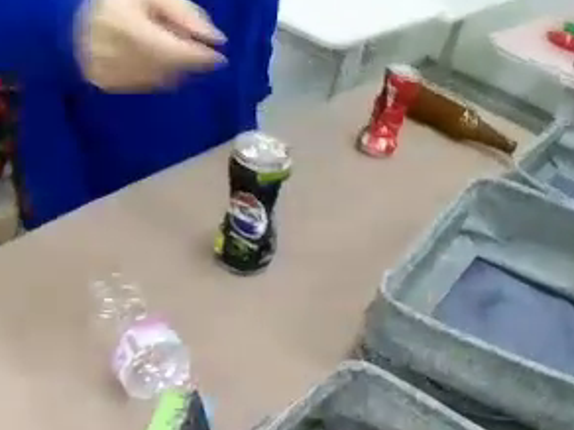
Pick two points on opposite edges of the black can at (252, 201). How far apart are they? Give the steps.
Actual size ~ 13.6 cm
Edge pixels: (239, 271), (265, 134)
Apparent size = sqrt((265 - 239)**2 + (271 - 134)**2) = 139 px
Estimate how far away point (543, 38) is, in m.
2.165
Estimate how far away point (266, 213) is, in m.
0.665
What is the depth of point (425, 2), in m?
1.763
